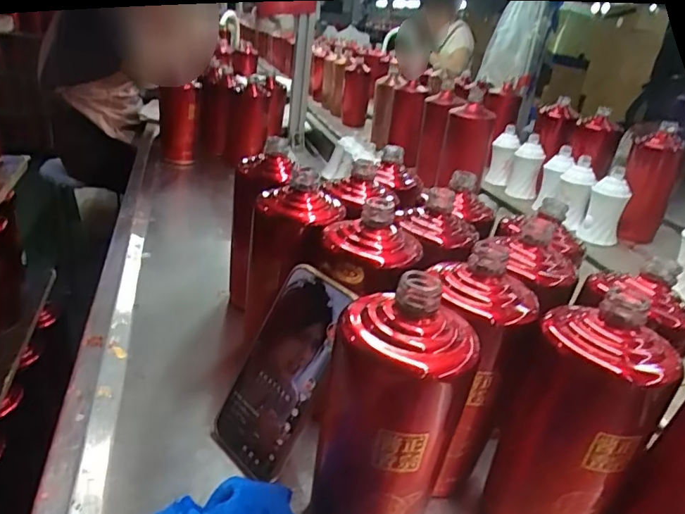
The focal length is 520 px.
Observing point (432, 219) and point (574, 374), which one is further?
point (432, 219)

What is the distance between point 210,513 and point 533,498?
212mm

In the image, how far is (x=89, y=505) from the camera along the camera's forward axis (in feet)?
1.13

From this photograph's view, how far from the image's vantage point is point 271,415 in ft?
1.29

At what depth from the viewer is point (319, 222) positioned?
43.7 centimetres

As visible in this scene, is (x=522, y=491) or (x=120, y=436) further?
(x=120, y=436)

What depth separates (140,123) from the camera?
45.02 inches

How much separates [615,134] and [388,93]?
0.43 m

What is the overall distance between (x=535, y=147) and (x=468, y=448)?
2.083 feet

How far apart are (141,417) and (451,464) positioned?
25.4cm

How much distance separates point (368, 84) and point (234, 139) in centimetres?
44.6

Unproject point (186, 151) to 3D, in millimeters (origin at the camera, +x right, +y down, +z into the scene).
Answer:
(-287, -193, 944)

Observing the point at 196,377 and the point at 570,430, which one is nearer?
the point at 570,430

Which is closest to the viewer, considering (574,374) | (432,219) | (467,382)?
(467,382)

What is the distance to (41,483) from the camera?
0.36 m

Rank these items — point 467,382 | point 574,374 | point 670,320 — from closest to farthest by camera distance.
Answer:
point 467,382, point 574,374, point 670,320

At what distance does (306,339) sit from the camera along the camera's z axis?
38.9 centimetres

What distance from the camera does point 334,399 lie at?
346 millimetres

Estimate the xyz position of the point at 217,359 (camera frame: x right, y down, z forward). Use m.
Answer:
(-0.125, 0.102, 0.515)

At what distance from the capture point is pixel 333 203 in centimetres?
48.2

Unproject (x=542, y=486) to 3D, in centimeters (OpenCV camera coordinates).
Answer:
(13.1, 15.1, 34.8)

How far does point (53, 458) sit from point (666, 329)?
45.5 cm

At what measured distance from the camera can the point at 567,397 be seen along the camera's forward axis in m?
0.34
